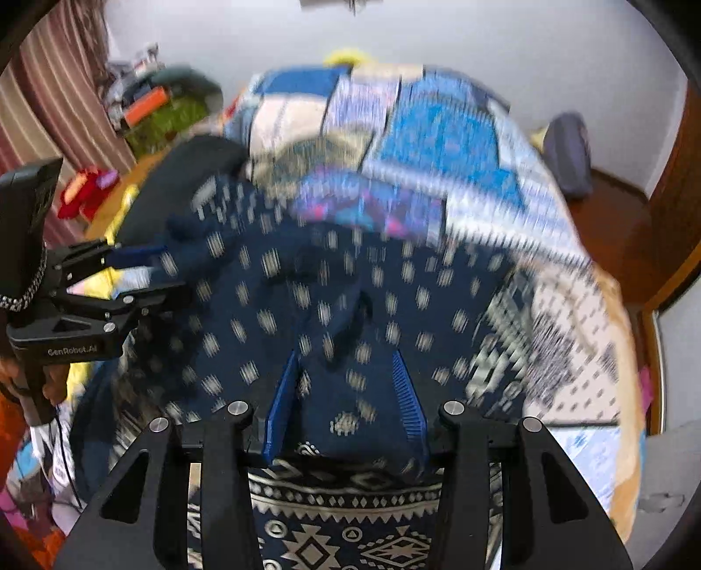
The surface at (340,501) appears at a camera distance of 12.0 cm.
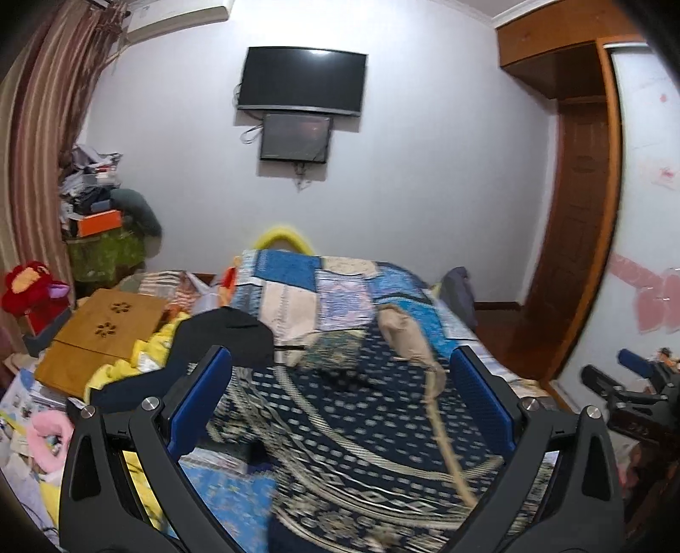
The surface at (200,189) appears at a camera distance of 138.5 cm.
